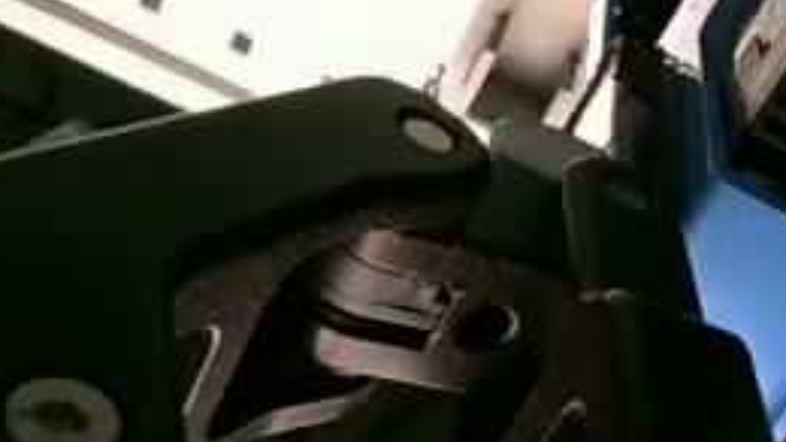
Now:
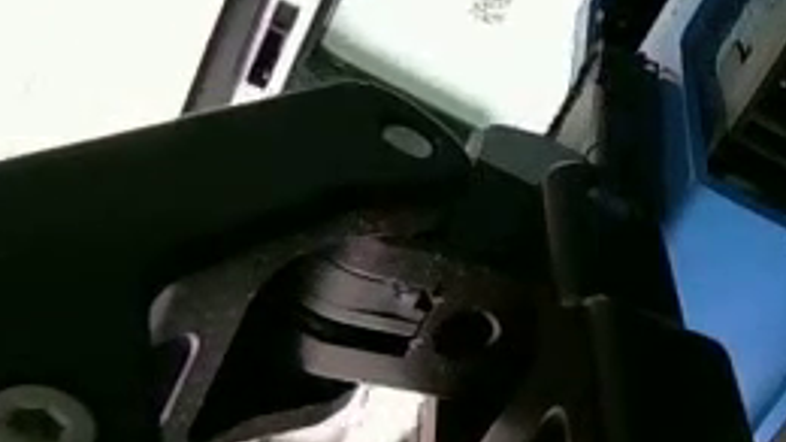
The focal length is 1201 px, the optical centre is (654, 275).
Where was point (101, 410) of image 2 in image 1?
on the gripper
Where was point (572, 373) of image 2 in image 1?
on the gripper
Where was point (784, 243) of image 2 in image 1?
moved
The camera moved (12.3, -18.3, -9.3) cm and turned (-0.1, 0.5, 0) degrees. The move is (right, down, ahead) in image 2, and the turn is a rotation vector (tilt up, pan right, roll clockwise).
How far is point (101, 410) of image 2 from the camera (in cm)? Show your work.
Match in image 1: it moves with the camera, so can't triangulate
Estimated depth ≈ 7.0 cm
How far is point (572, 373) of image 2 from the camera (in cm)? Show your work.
Match in image 1: it moves with the camera, so can't triangulate
Estimated depth ≈ 9.2 cm
